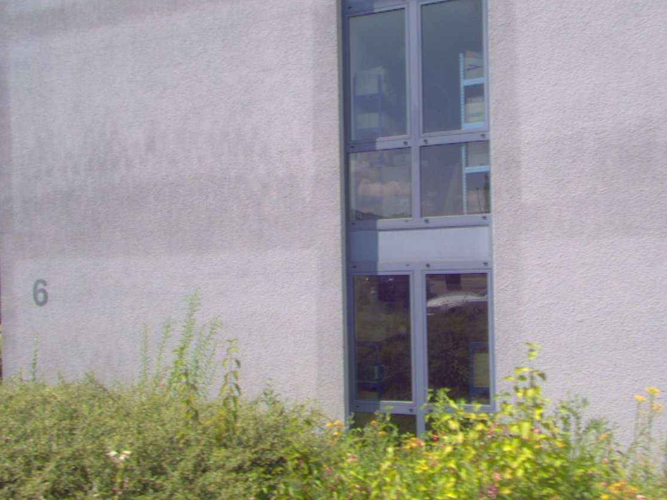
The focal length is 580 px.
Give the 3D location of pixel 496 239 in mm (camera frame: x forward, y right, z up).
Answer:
(6638, 1906, 120)

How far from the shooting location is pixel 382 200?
25.8ft

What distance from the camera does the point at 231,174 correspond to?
26.4 feet

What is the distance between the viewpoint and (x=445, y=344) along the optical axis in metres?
11.4

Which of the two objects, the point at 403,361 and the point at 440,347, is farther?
the point at 440,347

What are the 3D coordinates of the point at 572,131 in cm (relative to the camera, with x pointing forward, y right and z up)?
(637, 269, 127)

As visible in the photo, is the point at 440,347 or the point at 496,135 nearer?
the point at 496,135

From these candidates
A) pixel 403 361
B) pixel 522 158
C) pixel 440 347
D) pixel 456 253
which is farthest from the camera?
pixel 440 347

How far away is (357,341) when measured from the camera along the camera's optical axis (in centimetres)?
753

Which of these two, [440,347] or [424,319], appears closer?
[424,319]

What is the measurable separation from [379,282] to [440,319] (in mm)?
2592

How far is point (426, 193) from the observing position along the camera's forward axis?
26.3ft

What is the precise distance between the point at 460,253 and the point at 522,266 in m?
0.78

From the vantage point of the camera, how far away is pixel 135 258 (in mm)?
8648

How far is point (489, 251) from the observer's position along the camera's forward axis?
6821 mm

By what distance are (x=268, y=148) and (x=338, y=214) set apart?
132 centimetres

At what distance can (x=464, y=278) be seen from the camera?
6.95 meters

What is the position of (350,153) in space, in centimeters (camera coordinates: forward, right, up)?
(754, 24, 119)

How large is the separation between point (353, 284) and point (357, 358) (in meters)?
0.95

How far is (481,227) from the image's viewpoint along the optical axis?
6877 mm

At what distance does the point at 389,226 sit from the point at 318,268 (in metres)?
1.05

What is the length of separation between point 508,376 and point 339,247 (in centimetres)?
257

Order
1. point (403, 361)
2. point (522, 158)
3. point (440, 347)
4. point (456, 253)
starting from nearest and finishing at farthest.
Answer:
point (522, 158) → point (456, 253) → point (403, 361) → point (440, 347)
